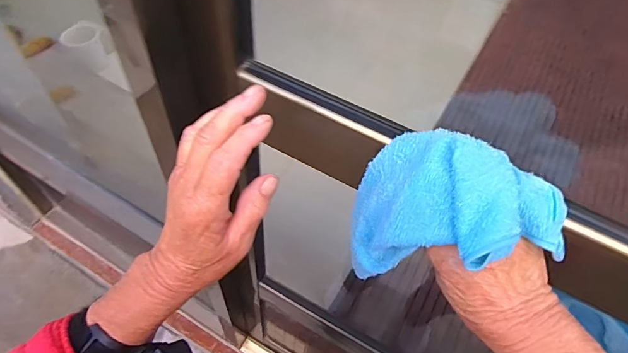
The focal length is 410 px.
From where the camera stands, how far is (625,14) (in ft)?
6.996

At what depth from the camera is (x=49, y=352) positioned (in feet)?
0.977

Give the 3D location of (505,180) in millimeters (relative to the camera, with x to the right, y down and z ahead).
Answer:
(125, 3, 270)

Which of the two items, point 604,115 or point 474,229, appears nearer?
point 474,229

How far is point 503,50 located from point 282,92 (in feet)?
7.113

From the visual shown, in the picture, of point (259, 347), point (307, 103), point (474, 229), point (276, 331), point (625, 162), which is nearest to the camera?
point (474, 229)

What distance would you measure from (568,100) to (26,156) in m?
2.302

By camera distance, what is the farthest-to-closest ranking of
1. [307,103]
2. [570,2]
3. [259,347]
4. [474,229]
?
[570,2]
[259,347]
[307,103]
[474,229]

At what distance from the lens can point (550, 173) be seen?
0.315m

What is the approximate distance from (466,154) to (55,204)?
57.68 inches

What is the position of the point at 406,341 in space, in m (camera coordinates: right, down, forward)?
(0.300, 0.535, 1.334)

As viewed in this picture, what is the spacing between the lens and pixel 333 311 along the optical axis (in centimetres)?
134.3

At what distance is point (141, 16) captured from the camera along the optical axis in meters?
0.321

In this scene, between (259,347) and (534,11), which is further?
(534,11)

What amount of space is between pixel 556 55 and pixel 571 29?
15.7 centimetres

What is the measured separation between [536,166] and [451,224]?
0.095 metres

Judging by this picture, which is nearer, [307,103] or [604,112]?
[307,103]

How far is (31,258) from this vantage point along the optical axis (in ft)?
4.837

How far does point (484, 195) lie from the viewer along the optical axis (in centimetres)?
26.8

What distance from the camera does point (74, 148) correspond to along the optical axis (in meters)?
1.448

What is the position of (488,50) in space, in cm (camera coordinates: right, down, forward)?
(95.0, -68.8, 223.7)

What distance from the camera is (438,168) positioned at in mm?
287

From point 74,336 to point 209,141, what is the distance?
7.14 inches
